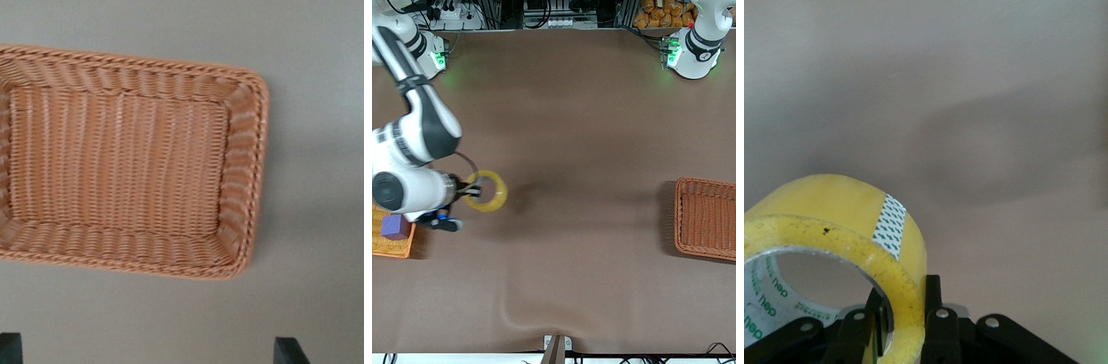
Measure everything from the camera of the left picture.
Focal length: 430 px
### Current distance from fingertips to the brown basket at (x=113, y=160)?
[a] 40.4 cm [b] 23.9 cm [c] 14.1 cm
a

